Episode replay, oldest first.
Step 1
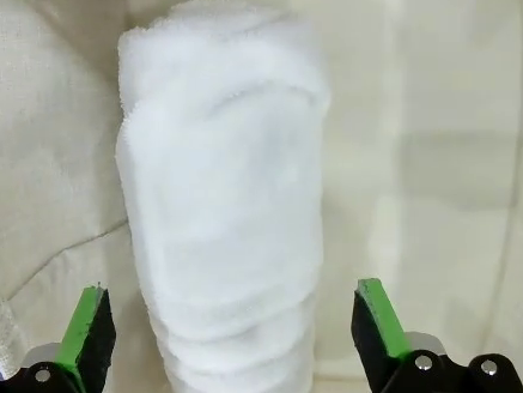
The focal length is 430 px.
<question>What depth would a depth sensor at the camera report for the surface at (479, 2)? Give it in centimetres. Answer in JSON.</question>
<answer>{"value_cm": 17.2}</answer>
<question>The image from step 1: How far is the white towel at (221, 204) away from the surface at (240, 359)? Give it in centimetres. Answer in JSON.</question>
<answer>{"value_cm": 7.8}</answer>
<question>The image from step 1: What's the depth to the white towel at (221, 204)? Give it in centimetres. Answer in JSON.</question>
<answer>{"value_cm": 15.5}</answer>
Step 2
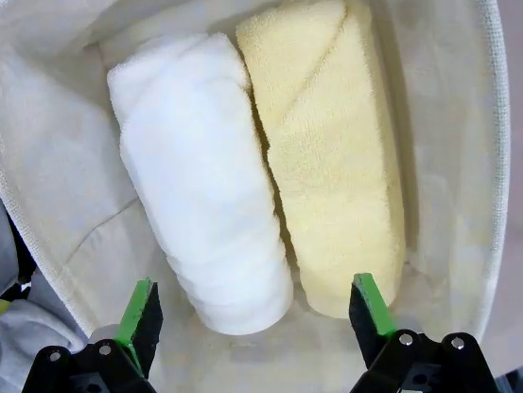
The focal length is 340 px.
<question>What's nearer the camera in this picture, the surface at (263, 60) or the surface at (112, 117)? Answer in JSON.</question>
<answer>{"value": "surface at (263, 60)"}</answer>
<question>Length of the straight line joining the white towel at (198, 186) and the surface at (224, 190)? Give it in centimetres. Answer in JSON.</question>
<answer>{"value_cm": 1.6}</answer>
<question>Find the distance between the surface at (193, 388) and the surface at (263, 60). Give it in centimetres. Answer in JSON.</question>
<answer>{"value_cm": 23.4}</answer>
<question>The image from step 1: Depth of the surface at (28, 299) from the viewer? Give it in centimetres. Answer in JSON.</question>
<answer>{"value_cm": 15.0}</answer>
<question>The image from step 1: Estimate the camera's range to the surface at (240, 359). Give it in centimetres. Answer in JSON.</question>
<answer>{"value_cm": 18.7}</answer>
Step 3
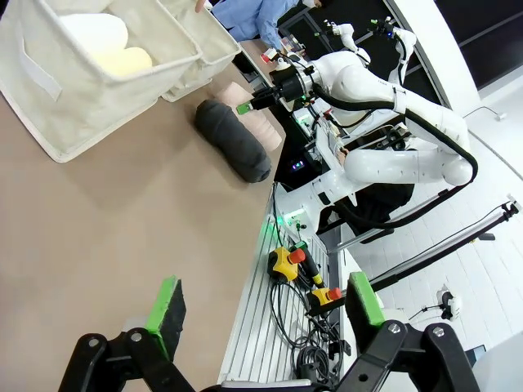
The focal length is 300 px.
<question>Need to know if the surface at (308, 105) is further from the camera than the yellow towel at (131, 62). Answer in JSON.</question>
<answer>{"value": true}</answer>
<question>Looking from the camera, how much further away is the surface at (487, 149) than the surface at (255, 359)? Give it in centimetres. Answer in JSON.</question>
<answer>{"value_cm": 201.9}</answer>
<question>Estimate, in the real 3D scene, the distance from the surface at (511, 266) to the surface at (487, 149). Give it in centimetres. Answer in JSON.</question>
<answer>{"value_cm": 163.9}</answer>
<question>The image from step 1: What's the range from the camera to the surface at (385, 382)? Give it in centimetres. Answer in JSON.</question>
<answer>{"value_cm": 10.4}</answer>
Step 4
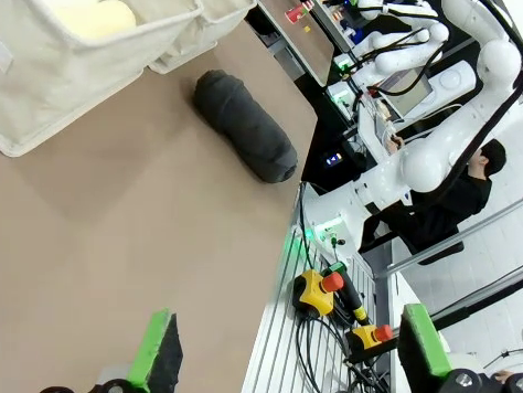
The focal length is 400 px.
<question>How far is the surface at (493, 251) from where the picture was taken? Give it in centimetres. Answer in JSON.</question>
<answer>{"value_cm": 249.7}</answer>
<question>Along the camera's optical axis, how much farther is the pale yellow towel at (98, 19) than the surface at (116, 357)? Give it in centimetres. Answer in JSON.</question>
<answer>{"value_cm": 8.6}</answer>
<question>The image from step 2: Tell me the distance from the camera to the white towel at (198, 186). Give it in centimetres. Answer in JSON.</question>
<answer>{"value_cm": 20.0}</answer>
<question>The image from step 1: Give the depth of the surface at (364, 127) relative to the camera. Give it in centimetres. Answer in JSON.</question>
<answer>{"value_cm": 21.0}</answer>
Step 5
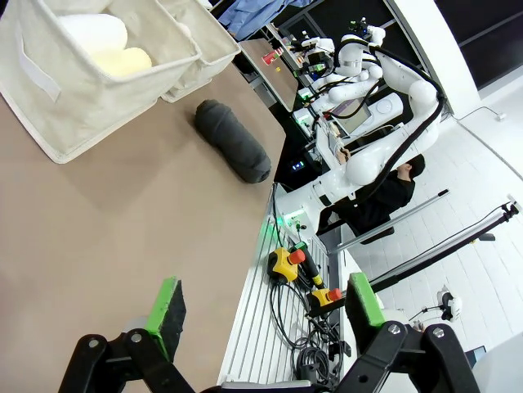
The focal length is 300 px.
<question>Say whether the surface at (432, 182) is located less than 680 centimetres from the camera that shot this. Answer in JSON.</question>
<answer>{"value": true}</answer>
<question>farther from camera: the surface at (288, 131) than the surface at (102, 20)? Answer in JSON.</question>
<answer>{"value": true}</answer>
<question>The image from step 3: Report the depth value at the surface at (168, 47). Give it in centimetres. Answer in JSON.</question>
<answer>{"value_cm": 46.9}</answer>
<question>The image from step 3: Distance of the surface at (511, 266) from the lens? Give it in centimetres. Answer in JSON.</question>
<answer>{"value_cm": 160.7}</answer>
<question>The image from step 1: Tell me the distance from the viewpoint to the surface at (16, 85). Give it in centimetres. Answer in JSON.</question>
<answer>{"value_cm": 13.6}</answer>
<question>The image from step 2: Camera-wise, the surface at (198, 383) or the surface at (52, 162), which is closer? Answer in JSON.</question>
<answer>{"value": "surface at (52, 162)"}</answer>
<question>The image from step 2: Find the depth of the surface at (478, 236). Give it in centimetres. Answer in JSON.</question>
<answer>{"value_cm": 14.7}</answer>
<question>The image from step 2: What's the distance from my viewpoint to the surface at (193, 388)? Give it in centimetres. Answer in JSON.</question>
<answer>{"value_cm": 23.3}</answer>
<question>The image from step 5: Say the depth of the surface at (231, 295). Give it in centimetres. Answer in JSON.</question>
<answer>{"value_cm": 45.1}</answer>
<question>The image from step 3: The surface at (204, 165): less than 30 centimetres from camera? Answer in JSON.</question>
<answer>{"value": false}</answer>
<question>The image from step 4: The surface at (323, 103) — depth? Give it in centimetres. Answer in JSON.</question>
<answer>{"value_cm": 203.1}</answer>
